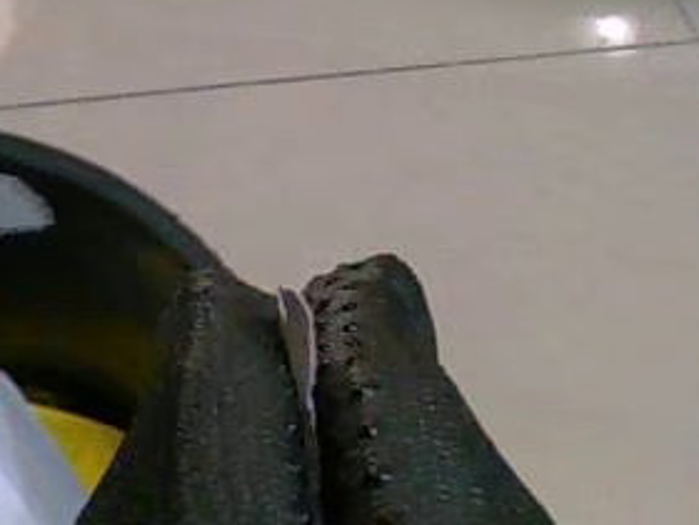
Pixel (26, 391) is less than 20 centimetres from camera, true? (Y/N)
N.

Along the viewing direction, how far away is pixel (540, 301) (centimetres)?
62

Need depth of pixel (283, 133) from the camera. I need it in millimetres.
665

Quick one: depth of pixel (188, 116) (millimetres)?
663

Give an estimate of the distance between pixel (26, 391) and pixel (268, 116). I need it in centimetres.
31

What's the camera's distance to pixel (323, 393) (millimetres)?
75

